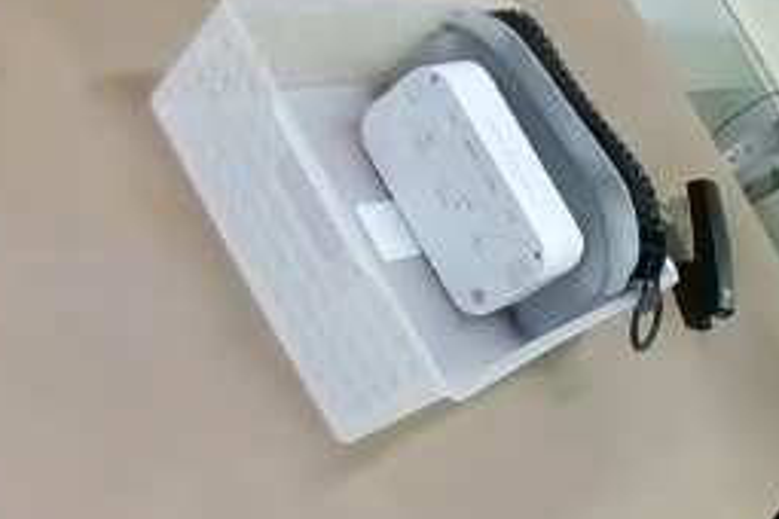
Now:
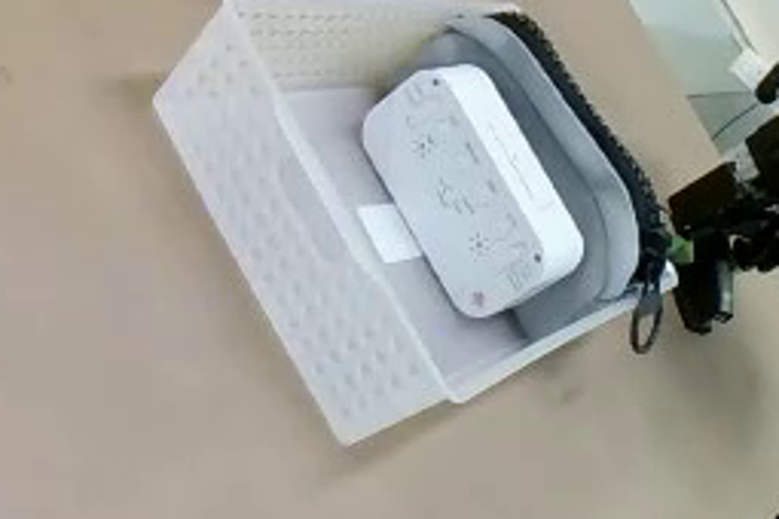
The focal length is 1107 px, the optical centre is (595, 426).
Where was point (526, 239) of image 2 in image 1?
[526, 236]
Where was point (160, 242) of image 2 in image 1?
[158, 241]
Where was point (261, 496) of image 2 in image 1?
[259, 494]
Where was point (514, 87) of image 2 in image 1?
[514, 83]
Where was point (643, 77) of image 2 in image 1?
[642, 75]
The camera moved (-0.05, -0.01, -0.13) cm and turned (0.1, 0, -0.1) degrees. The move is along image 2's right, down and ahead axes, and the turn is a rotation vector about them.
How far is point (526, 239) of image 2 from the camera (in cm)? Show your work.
Match in image 1: (526, 236)
Lens distortion: small
Corrected for the turn = (526, 236) rotated by (-0.1, 0, 0.1) degrees = (526, 238)
Disparity in y = 238 - 239 = -1 px, too small to triangulate
Estimated depth ≈ 58.5 cm
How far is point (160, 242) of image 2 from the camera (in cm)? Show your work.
Match in image 1: (158, 241)
Lens distortion: too large to triangulate
Estimated depth ≈ 46.1 cm
